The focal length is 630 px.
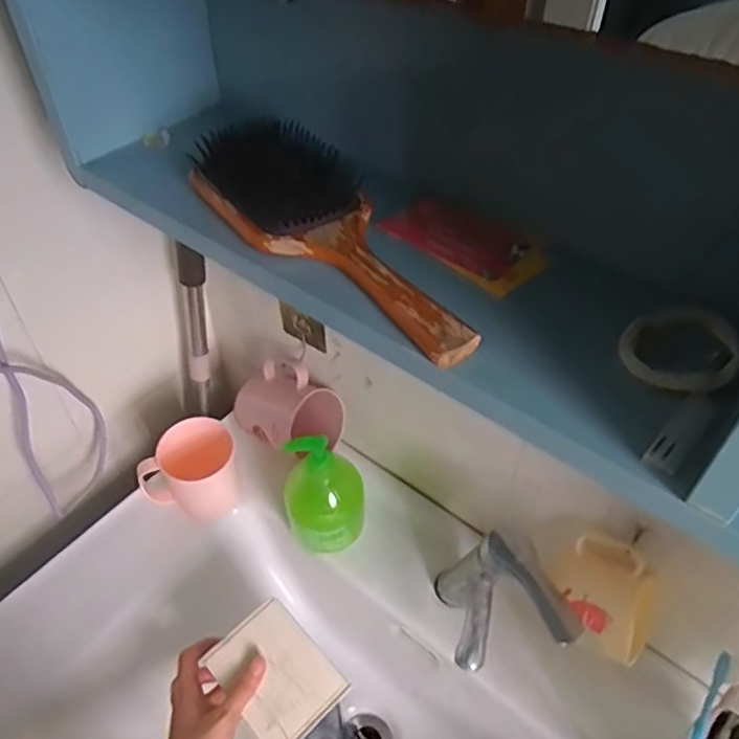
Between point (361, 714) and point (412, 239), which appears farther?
point (361, 714)

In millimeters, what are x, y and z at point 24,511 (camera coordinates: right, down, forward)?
(-382, 157, 695)

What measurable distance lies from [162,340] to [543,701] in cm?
56.5

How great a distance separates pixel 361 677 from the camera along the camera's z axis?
73.3 cm

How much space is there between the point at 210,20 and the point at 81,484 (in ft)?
1.780

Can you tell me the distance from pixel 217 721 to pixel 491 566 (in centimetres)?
26.3

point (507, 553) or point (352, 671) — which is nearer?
point (507, 553)

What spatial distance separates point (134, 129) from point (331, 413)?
1.166 ft

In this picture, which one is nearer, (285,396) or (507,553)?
(507,553)

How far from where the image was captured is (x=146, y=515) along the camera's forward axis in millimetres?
719

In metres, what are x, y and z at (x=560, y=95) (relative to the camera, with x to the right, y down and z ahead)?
(0.153, -0.220, 0.503)

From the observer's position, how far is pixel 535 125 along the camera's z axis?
51.1cm

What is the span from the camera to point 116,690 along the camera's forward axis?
2.187 ft

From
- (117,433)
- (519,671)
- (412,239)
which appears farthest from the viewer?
(117,433)

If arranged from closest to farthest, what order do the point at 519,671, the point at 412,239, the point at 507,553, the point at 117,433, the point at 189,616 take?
1. the point at 412,239
2. the point at 507,553
3. the point at 519,671
4. the point at 189,616
5. the point at 117,433

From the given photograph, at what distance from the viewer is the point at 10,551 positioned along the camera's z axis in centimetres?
71.5

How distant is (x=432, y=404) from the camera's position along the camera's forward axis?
24.66 inches

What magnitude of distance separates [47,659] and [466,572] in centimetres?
40.9

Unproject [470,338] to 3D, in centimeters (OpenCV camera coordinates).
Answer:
(5.1, -1.6, 31.9)

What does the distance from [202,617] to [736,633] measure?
0.529 m

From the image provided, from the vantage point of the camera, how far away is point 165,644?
2.258 ft

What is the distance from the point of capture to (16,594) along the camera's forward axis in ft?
2.137

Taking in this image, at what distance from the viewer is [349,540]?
67.0 centimetres
